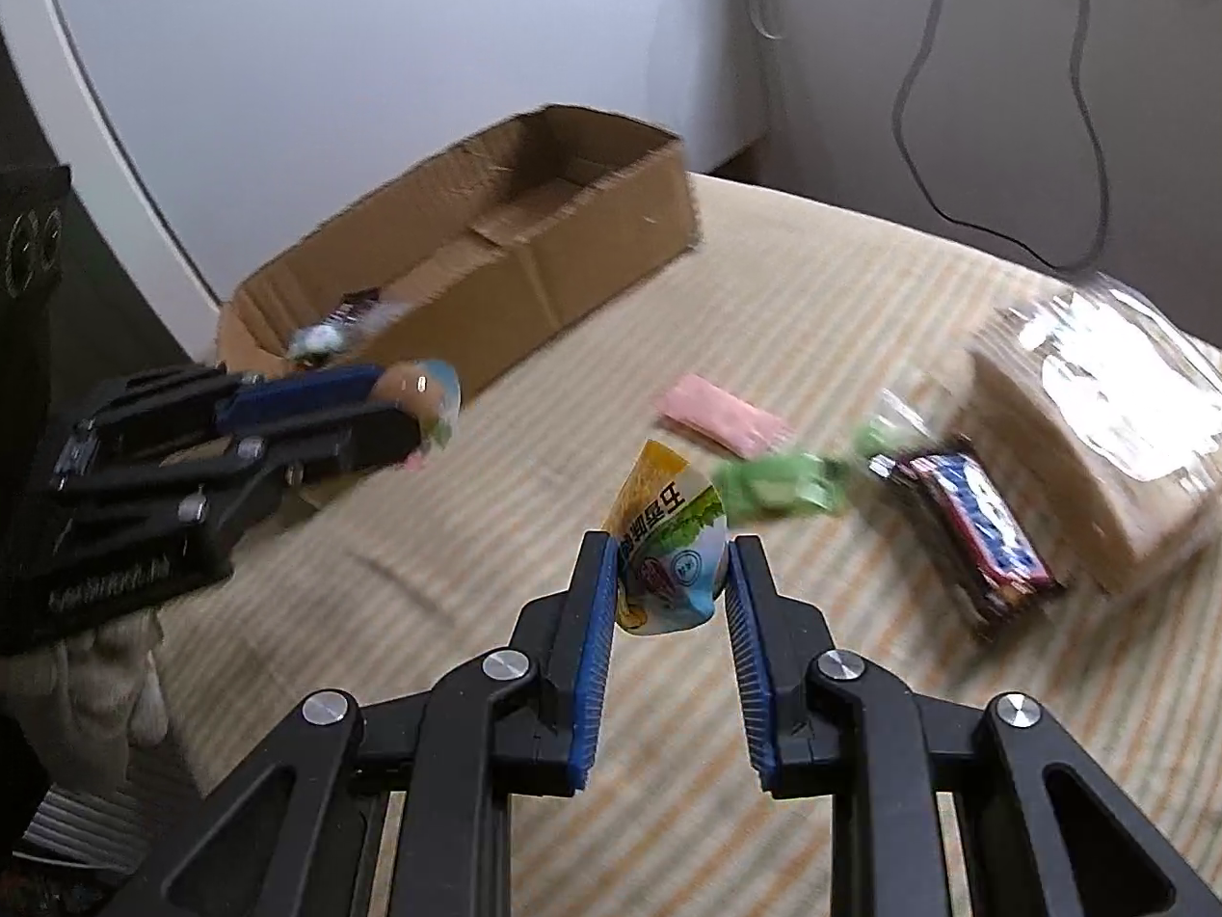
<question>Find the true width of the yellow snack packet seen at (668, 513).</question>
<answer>The width across the yellow snack packet seen at (668, 513) works out to 2.2 cm.</answer>
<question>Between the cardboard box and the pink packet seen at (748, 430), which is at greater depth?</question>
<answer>Checking the cardboard box against the pink packet seen at (748, 430), the farther from the camera turns out to be the cardboard box.</answer>
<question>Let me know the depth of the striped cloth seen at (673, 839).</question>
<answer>Judging by eye, the striped cloth seen at (673, 839) is 13.2 cm from the camera.</answer>
